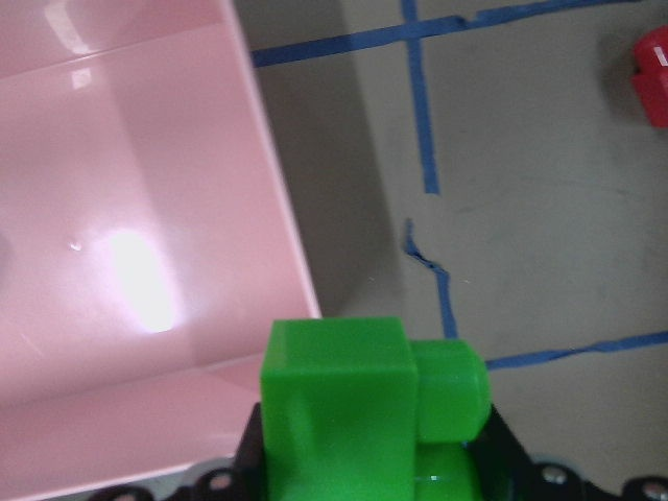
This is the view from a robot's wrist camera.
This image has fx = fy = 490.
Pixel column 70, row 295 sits 13.4 in from the camera.
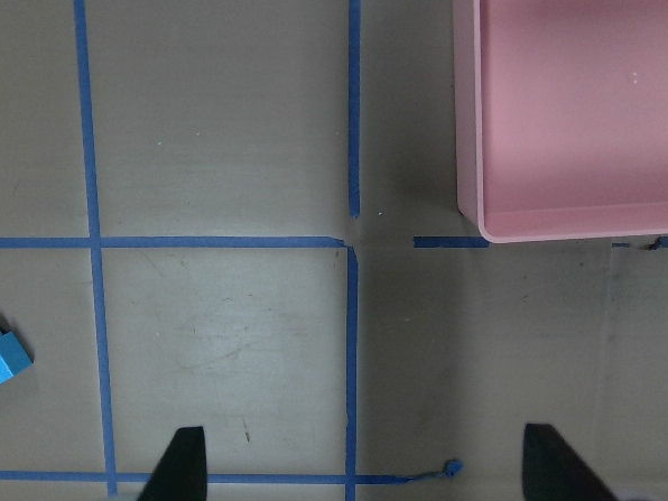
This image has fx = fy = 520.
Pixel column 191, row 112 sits 18.2 in from the camera.
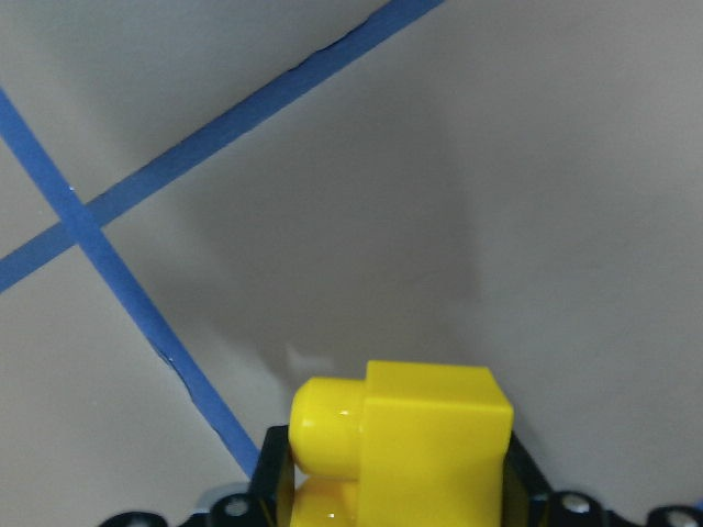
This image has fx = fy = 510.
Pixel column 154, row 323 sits 7.6 in from the camera.
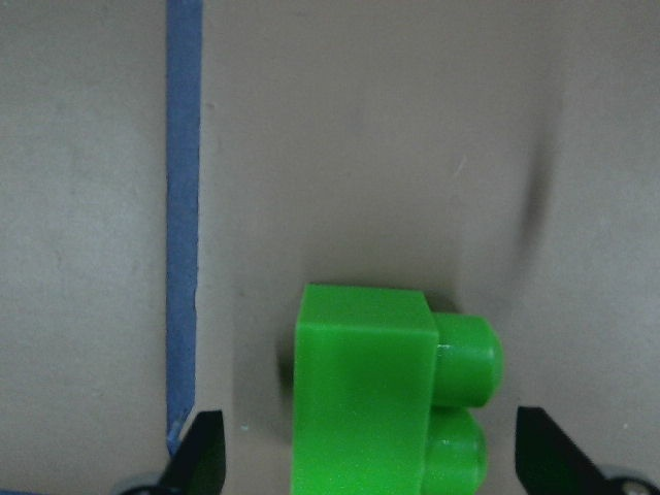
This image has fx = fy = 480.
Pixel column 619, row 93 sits 5.3 in from the camera.
